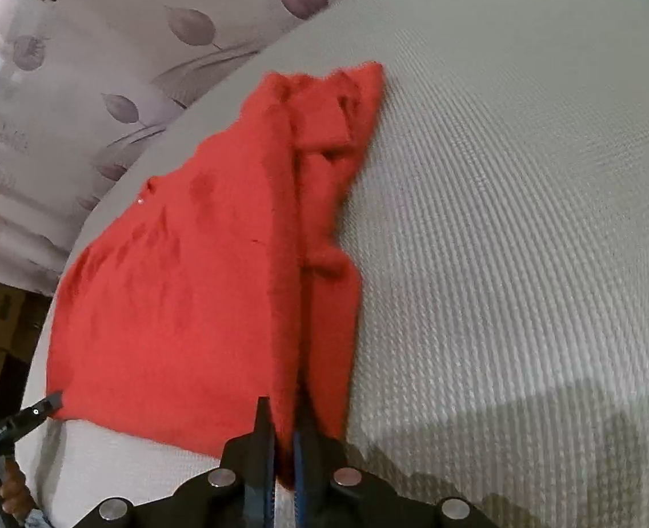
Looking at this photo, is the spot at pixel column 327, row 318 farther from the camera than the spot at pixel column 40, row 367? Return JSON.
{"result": false}

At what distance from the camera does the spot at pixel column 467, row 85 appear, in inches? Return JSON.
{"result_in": 6.4}

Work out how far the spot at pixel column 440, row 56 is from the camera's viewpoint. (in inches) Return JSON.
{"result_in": 7.4}

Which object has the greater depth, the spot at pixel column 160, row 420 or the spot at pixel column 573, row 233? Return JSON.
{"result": "spot at pixel column 160, row 420"}

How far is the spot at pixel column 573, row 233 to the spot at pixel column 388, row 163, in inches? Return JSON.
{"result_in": 3.7}

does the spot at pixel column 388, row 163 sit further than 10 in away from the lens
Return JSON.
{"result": false}

